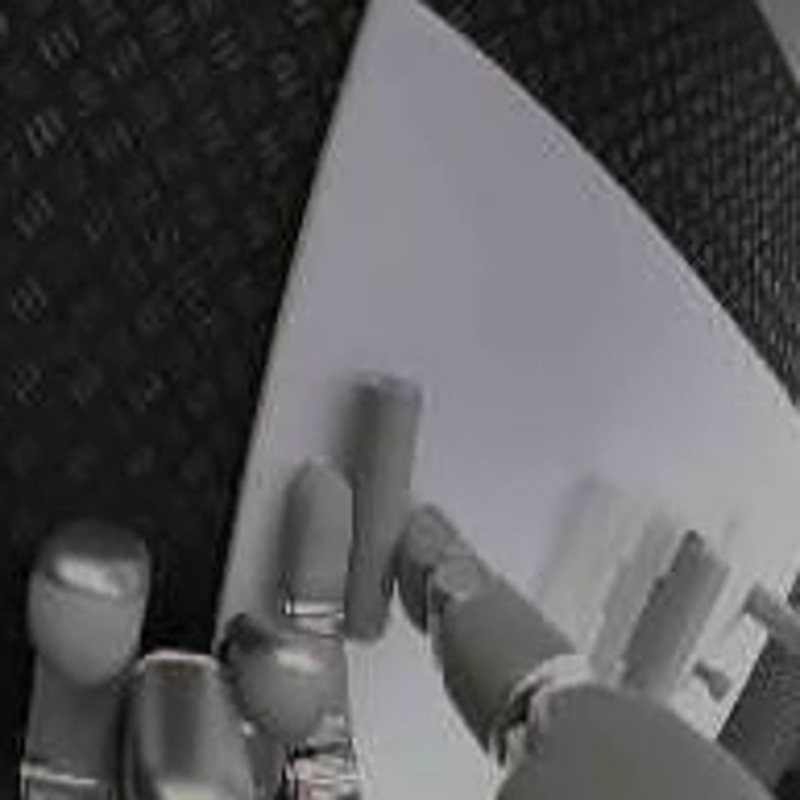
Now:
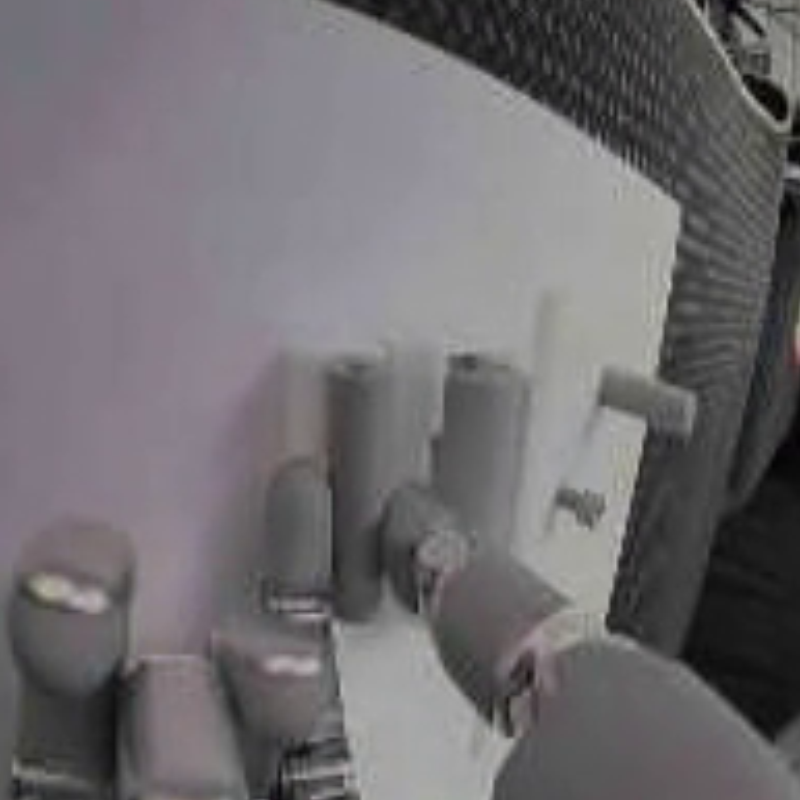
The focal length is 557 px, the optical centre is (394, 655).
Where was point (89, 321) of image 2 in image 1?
[517, 384]
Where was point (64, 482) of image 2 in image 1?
[465, 474]
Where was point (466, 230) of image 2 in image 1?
[709, 441]
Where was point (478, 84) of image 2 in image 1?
[744, 344]
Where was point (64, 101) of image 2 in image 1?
[553, 241]
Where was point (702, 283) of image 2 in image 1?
out of view
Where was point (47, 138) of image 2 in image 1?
[539, 258]
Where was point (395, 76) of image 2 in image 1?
[704, 320]
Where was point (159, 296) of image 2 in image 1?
[554, 393]
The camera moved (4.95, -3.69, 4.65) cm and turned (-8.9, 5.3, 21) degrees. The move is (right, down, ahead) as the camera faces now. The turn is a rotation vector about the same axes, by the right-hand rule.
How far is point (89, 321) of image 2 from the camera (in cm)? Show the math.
Match in image 1: (517, 384)
Lens distortion: too large to triangulate
Estimated depth ≈ 8.6 cm
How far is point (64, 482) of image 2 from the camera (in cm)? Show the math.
Match in image 1: (465, 474)
Lens distortion: too large to triangulate
Estimated depth ≈ 9.3 cm
